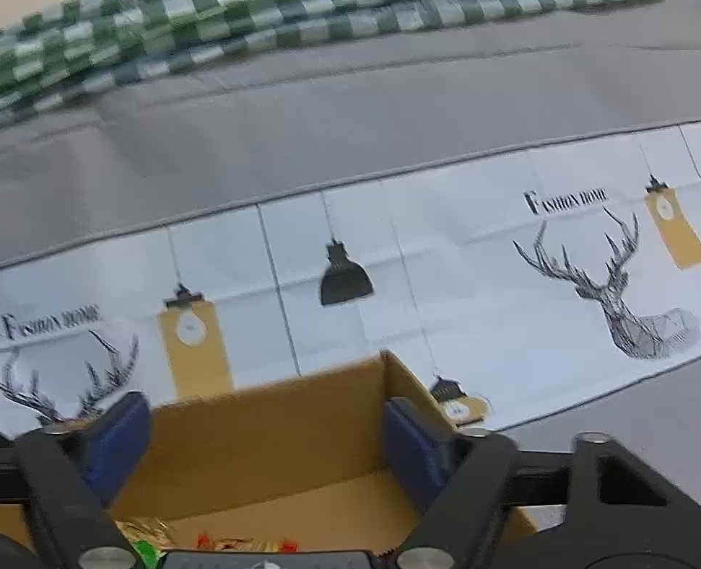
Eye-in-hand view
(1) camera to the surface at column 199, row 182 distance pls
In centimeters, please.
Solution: The surface at column 199, row 182 sits about 55.3 centimeters away.
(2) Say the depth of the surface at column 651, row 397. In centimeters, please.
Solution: Maybe 46.7 centimeters.
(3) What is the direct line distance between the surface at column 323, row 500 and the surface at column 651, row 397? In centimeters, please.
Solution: Just about 33.4 centimeters.
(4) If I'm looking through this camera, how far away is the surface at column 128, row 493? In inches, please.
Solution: The camera is 13.8 inches from the surface at column 128, row 493.
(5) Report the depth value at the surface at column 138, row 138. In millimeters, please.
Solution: Around 535 millimeters.
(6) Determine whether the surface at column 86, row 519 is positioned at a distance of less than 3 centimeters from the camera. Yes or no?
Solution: No.
